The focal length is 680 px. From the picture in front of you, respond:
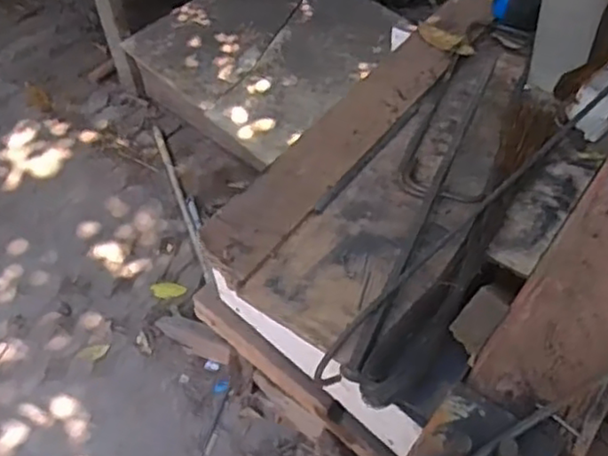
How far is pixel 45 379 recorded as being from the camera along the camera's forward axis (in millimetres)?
1482

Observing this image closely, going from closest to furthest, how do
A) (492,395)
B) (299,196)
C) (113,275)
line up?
1. (492,395)
2. (299,196)
3. (113,275)

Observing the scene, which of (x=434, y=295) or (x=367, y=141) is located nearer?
(x=434, y=295)

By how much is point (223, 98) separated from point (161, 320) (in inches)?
21.62

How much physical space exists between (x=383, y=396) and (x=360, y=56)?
1197 mm

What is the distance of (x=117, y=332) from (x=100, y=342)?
4.2 centimetres

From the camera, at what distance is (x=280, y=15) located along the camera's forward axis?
1.799m

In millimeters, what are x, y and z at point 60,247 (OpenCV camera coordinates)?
(-591, 46, 1677)

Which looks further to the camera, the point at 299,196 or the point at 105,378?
the point at 105,378

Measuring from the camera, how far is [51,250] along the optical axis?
1.672 meters

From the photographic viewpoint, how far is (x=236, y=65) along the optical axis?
171.4cm

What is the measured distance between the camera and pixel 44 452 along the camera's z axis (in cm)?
140.5

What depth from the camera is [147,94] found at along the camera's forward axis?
1.895 meters

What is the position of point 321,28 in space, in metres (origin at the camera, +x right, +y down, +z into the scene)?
(0.046, -0.510, 1.748)

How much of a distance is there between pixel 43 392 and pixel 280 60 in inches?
37.15

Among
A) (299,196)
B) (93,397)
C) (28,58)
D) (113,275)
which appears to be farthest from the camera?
(28,58)

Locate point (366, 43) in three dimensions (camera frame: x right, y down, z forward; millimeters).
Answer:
(154, -456, 1690)

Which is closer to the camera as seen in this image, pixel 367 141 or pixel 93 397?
pixel 367 141

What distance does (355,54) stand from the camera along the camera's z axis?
1.677 m

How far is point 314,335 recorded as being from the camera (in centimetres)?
68.3

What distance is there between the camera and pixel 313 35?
1746 millimetres

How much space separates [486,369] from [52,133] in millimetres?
1558

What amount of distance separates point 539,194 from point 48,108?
4.976 ft
